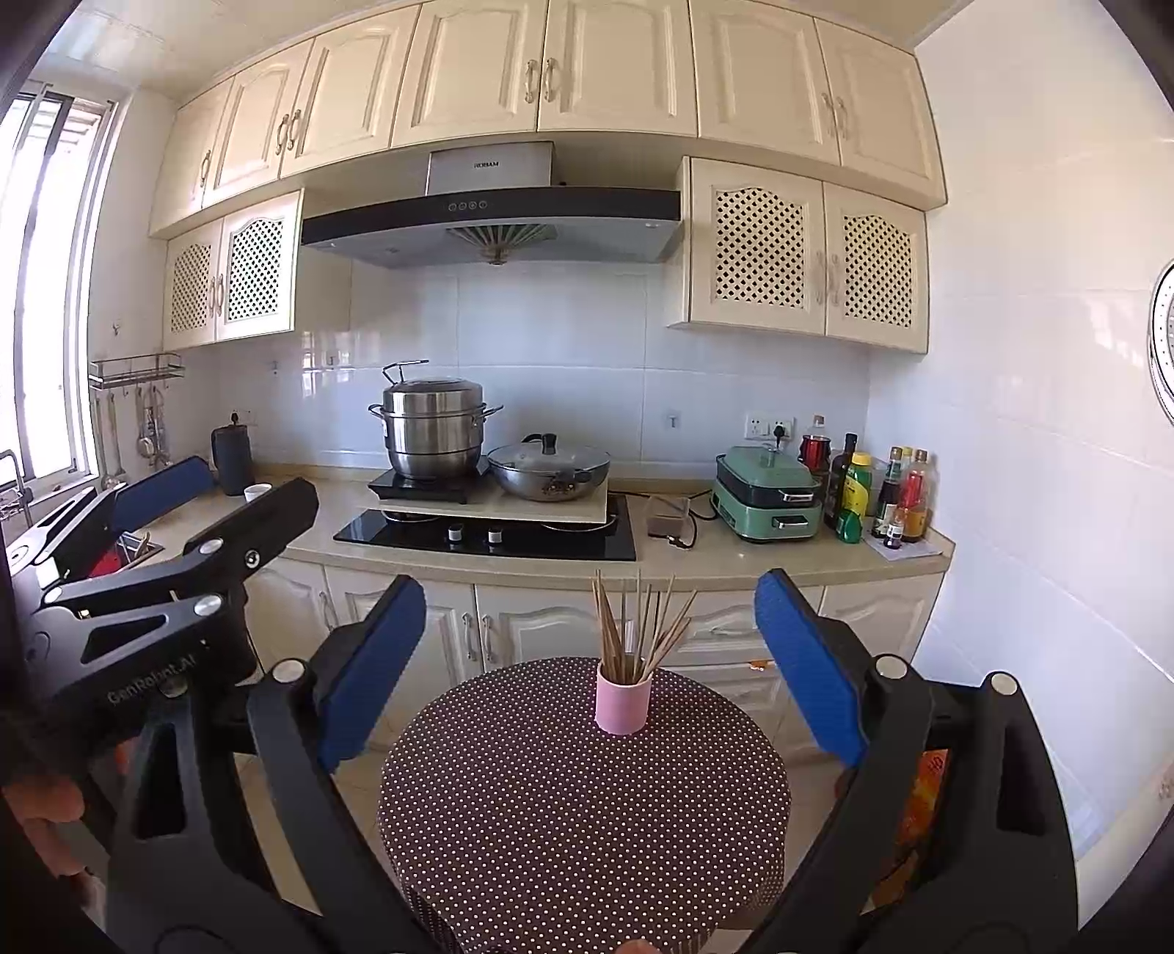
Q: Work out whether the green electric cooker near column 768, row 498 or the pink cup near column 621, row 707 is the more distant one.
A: green electric cooker
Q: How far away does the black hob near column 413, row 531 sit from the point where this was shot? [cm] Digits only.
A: 108.9
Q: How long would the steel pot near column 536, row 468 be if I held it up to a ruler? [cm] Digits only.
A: 29.5
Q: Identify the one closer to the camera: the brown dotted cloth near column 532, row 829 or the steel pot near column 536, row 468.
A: brown dotted cloth
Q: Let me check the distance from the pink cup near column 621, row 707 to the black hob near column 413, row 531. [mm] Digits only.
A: 732
